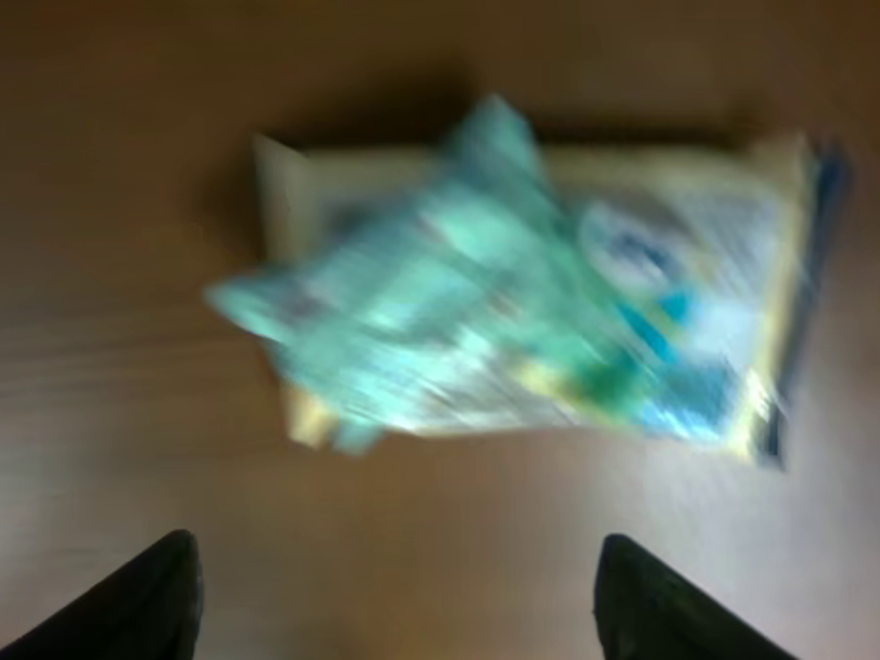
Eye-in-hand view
1. One statement says the cream packet @ x=704, y=325 is right of the image centre; another says it is left. Which should be rejected, the first or the second?
The second.
2. Which side of the photo is the cream packet @ x=704, y=325 on, left or right?
Right.
